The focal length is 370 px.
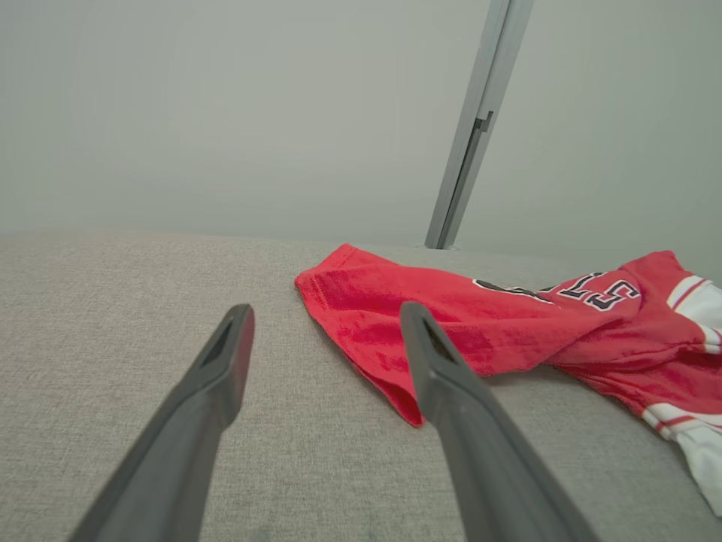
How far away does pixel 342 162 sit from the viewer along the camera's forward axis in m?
0.668

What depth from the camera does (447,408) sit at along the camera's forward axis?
76 millimetres

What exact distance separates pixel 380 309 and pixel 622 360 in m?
0.166

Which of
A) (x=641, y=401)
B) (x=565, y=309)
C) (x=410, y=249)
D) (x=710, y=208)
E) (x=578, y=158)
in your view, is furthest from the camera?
(x=710, y=208)

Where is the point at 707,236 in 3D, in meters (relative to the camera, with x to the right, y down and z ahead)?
(0.784, -0.078, 0.867)

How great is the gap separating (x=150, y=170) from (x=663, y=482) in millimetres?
734

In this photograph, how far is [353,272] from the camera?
11.75 inches

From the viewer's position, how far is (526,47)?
622 mm

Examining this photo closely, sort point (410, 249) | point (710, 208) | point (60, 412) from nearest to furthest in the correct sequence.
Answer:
point (60, 412) → point (410, 249) → point (710, 208)

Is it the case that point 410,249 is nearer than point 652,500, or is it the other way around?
point 652,500

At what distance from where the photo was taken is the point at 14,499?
0.490ft

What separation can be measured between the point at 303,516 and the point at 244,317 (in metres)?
0.124

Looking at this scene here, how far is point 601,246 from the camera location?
850mm

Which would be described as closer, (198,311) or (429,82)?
(198,311)

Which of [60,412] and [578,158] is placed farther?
[578,158]

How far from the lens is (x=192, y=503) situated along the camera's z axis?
2.44 inches

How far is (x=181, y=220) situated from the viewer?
2.220ft

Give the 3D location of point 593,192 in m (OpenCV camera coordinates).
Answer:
(0.470, -0.159, 0.776)

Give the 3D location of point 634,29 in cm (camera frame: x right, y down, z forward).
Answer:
(46.0, -40.6, 62.5)

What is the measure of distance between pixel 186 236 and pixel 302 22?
0.385 m

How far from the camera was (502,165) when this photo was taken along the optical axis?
727 mm

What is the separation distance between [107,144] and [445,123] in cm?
57.9

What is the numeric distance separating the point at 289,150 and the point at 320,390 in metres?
0.512
